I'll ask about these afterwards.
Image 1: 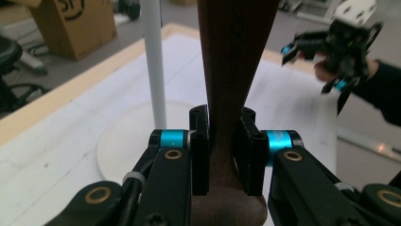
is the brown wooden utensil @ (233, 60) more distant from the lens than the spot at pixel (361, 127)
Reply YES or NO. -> NO
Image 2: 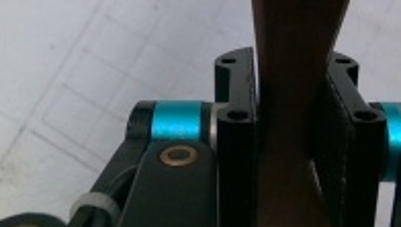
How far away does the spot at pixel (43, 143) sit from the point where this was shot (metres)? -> 0.218
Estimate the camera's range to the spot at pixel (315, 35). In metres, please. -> 0.078
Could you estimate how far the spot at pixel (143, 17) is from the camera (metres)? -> 0.216
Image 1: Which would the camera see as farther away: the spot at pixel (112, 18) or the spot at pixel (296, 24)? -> spot at pixel (296, 24)
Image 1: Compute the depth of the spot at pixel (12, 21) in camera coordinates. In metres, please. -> 2.028
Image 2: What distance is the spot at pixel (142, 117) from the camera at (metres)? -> 0.085
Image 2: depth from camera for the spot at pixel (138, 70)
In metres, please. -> 0.214
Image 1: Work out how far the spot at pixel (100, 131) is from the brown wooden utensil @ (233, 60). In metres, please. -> 0.356
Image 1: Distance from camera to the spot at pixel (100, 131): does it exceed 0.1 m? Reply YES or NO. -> YES
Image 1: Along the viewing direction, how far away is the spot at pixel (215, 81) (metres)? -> 0.076
